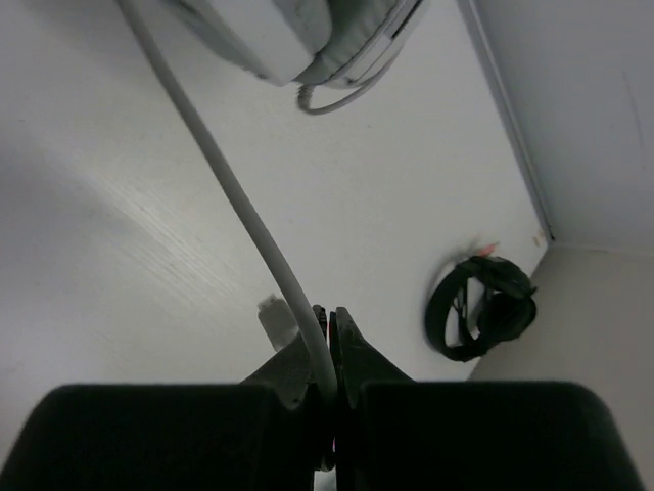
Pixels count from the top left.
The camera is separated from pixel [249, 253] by 40.5 centimeters.
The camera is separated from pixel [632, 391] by 61.8 centimeters.
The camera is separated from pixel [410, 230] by 54.0 centimeters.
